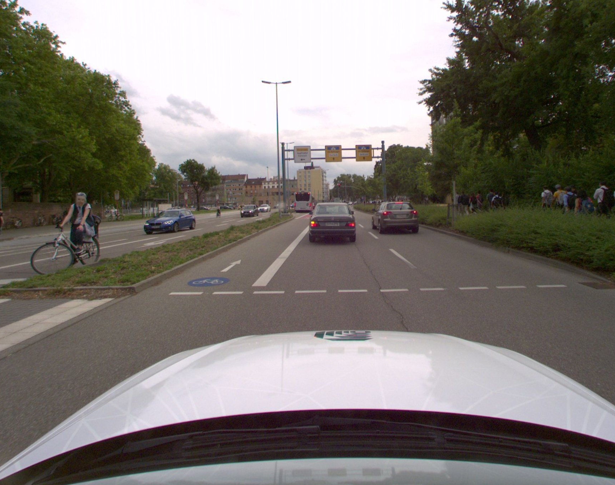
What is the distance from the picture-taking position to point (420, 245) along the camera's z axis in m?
10.9

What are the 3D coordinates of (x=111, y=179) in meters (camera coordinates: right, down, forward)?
(-23.16, -7.60, 42.87)

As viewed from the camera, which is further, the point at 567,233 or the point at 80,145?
the point at 80,145

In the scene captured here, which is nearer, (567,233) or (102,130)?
(567,233)

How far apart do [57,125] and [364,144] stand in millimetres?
26670

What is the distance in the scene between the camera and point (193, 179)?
7382cm

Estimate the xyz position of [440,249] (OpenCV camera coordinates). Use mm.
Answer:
(3933, 211, 9936)

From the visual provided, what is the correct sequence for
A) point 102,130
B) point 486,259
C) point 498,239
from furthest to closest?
point 102,130 → point 498,239 → point 486,259

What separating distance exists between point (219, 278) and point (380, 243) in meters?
6.44

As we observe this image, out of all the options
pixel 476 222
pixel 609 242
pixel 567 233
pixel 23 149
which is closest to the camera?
pixel 609 242

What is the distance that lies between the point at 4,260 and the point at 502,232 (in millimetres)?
15000

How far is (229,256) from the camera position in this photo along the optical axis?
9.57 metres

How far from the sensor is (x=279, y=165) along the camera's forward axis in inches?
1210

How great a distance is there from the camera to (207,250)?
1023 centimetres

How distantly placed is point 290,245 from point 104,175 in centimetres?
3582

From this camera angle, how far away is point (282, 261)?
8703mm

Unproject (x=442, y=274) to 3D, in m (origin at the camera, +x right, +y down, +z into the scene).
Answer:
(2.70, 0.62, 6.74)

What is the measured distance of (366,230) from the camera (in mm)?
16863

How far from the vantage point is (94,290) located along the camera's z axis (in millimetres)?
6128

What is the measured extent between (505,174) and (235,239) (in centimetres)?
2054

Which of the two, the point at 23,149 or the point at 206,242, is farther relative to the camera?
the point at 23,149

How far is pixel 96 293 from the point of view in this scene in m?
6.00

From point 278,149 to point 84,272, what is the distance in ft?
81.3
